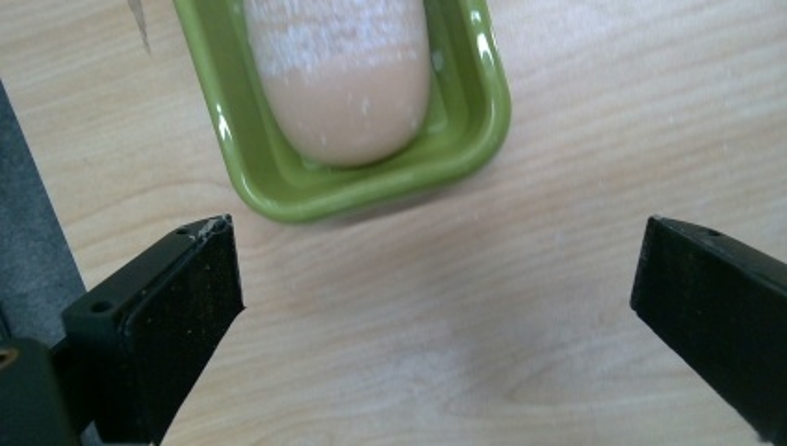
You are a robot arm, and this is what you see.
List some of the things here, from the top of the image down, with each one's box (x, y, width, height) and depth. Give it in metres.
beige soap bar: [245, 0, 186, 165], 0.123 m
green rectangular dish: [174, 0, 336, 223], 0.136 m

